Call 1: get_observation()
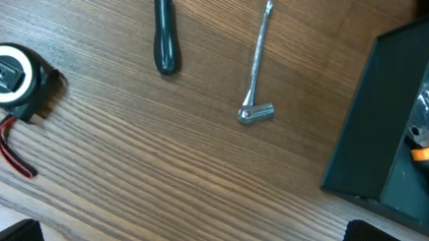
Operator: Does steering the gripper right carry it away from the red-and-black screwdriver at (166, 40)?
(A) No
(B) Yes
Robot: B
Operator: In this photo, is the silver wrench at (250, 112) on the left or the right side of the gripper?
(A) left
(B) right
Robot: B
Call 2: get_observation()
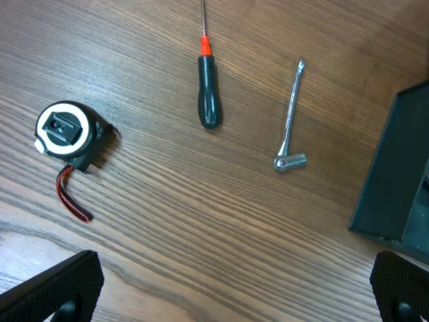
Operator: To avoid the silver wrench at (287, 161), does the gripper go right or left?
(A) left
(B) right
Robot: A
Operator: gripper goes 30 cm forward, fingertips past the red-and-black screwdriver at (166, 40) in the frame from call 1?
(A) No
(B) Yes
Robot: B
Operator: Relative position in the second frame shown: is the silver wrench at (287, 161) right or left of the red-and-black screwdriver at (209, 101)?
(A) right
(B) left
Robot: A
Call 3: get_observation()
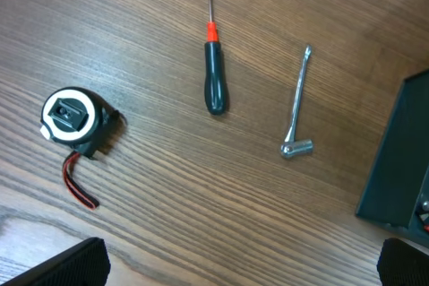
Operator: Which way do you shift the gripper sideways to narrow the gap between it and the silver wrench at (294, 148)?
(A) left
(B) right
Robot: B
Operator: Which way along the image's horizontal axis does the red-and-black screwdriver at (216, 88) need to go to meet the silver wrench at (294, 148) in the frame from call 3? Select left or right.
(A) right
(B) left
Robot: A
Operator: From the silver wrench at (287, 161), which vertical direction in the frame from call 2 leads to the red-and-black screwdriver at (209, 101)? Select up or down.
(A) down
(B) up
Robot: B
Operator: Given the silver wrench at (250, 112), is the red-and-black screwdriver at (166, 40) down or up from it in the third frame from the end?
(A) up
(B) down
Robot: A
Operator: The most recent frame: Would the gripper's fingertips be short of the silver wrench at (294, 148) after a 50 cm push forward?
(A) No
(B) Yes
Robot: A
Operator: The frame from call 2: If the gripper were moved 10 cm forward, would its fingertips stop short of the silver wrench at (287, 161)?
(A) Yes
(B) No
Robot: A
